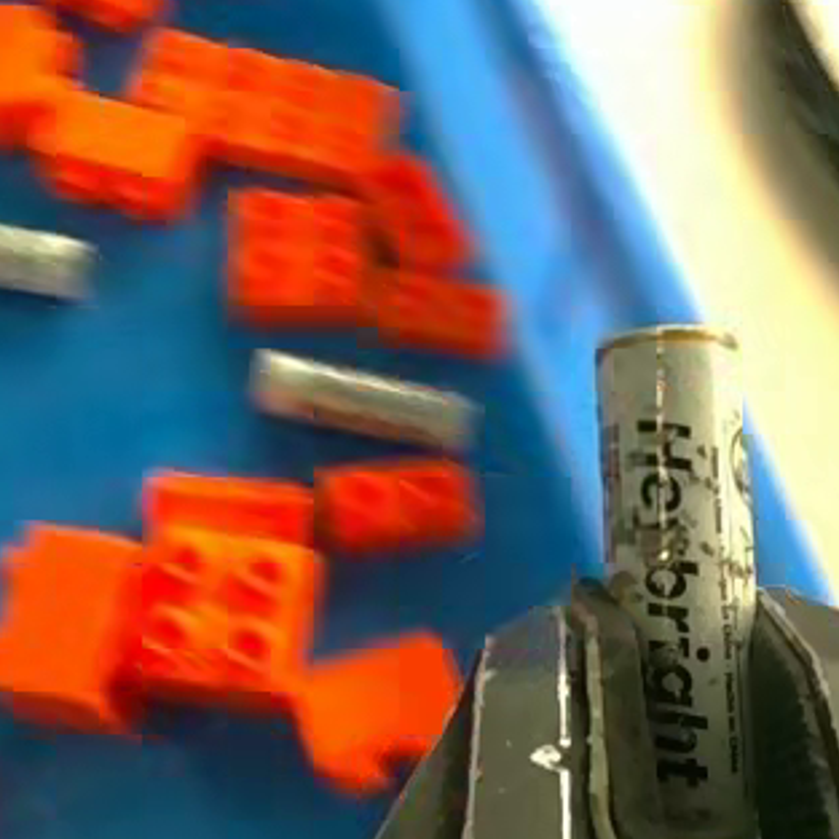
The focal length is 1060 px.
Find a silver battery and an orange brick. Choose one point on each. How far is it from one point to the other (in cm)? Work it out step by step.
Silver battery: pixel (293, 387), depth ≈ 22.4 cm
Orange brick: pixel (49, 655), depth ≈ 18.1 cm
Gap in the image plane ≈ 6.0 cm
Depth gap = 22.4 - 18.1 = 4.3 cm
Straight-line distance = √(gap in the image plane² + depth gap²) = √(6.0² + 4.3²) = 7.4 cm
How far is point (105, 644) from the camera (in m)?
0.183
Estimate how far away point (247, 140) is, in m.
0.252
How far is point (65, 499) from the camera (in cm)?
21.2
